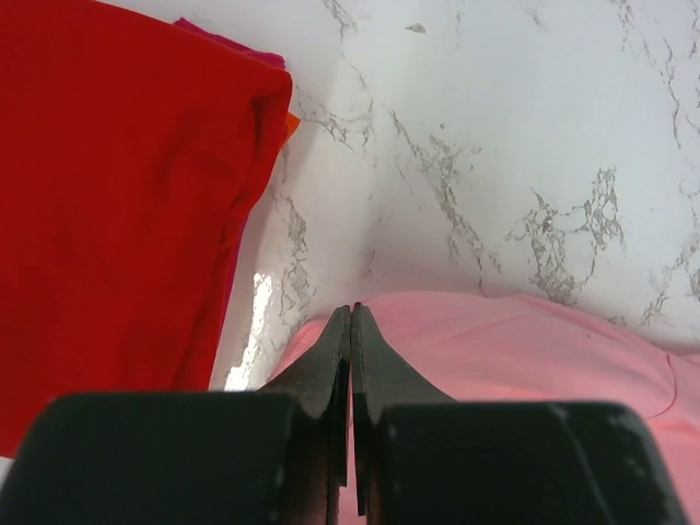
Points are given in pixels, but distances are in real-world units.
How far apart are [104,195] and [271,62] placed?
0.118 m

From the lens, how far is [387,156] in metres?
0.262

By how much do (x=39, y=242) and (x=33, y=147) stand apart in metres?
0.042

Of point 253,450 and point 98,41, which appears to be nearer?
point 253,450

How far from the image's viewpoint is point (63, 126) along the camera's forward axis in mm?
184

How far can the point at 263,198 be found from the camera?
0.849 ft

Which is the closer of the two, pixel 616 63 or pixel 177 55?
pixel 177 55

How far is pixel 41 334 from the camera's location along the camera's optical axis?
18.9cm

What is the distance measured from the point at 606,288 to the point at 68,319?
0.979 feet

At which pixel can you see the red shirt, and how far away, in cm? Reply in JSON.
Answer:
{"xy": [120, 186], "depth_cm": 18.4}

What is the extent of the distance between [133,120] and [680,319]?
333 mm

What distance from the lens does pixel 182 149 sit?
0.182 m

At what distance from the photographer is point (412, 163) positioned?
0.864ft

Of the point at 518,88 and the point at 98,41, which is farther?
the point at 518,88

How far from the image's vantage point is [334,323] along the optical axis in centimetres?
12.6

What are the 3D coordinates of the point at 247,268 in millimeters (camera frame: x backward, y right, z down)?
(-259, -65, 3)

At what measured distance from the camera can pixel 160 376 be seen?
0.184m

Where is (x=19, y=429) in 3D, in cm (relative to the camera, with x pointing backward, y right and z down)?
(-18.9, -15.0, 7.4)
